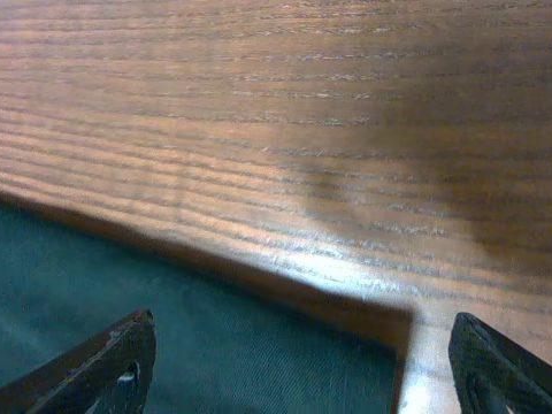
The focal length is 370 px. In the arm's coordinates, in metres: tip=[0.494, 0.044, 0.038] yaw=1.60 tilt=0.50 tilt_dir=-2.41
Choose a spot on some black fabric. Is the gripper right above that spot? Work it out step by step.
Black fabric: pixel (41, 282)
Spot straight below the gripper: (344, 293)
Gap right in the picture ≈ -0.158 m
Gap up in the picture ≈ -0.010 m (measured parallel to the ground, though from here the point appears above the landing spot)
Picture right, in the arm's axes = (cos(yaw), sin(yaw)) = (cos(1.60), sin(1.60)) = (-0.029, 1.000)
Picture up, in the arm's axes = (-sin(yaw), cos(yaw)) = (-1.000, -0.029)
Move = gap right * picture right + gap up * picture up = -0.158 * (-0.029, 1.000) + (-0.010) * (-1.000, -0.029) = (0.015, -0.158) m
Goal = tip + move = (0.494, 0.044) + (0.015, -0.158) = (0.509, -0.114) m
Length of the move = sqrt(0.015^2 + (-0.158)^2) = 0.159 m
Lined up (within 0.02 m)? 0.159 >= 0.02, so no
